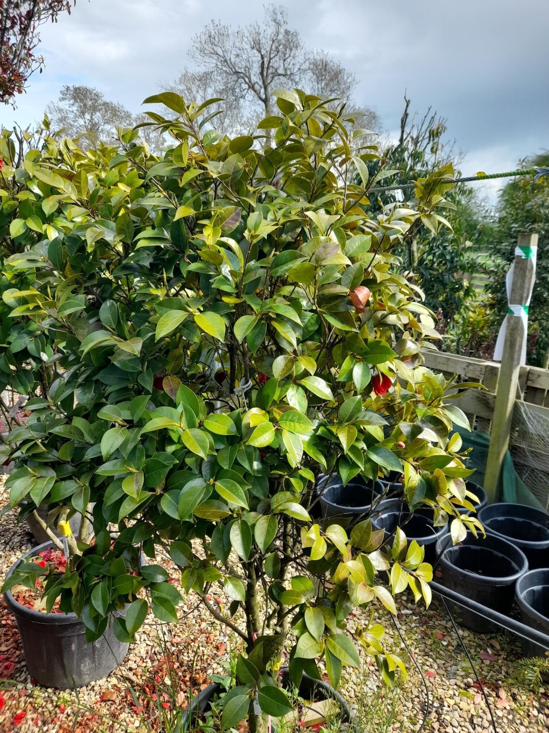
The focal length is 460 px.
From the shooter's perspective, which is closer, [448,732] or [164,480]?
[164,480]

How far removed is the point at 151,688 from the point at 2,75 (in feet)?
16.1

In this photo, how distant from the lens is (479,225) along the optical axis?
16.9 feet

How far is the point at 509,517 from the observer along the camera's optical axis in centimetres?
289

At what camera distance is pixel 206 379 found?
1.26 metres

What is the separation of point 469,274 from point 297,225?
12.9 ft

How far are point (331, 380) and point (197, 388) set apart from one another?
0.34 m

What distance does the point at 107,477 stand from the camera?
105 cm

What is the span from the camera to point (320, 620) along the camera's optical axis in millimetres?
976

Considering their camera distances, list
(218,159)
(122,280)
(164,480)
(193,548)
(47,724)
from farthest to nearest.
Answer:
(193,548) > (47,724) > (122,280) > (218,159) > (164,480)

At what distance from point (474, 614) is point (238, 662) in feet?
5.81

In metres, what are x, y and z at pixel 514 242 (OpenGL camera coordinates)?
(2.12, 1.09, -4.10)

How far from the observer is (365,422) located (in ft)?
3.21

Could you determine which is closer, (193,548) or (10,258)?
(10,258)

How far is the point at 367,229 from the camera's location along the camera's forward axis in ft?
4.25

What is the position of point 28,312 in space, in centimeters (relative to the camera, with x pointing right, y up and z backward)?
(-60, 13, -112)

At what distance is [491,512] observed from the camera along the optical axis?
2969mm

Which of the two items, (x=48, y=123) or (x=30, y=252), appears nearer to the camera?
(x=30, y=252)

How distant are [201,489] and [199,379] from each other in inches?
18.1

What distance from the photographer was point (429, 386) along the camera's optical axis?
46.0 inches

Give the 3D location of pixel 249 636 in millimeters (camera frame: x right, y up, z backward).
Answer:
(-74, -815, -1400)

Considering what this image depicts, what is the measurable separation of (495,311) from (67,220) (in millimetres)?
4178

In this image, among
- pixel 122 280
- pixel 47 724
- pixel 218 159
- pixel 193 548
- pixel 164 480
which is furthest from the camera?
pixel 193 548
